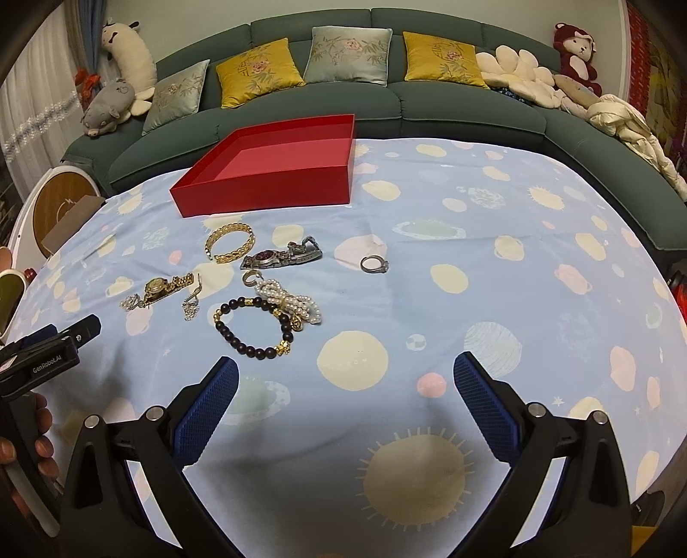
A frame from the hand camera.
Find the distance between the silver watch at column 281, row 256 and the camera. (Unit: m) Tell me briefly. Its depth is about 0.241 metres.
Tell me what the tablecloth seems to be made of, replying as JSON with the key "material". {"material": "fabric"}
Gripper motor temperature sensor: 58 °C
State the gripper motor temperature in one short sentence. The gripper motor temperature is 58 °C.
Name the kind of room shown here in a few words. A living room
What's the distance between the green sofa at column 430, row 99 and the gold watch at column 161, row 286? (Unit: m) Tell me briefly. Just about 1.033 metres.
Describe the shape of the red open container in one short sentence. It is a shallow rectangular box.
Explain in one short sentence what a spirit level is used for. A spirit level is used to check whether a surface is perfectly horizontal or vertical.
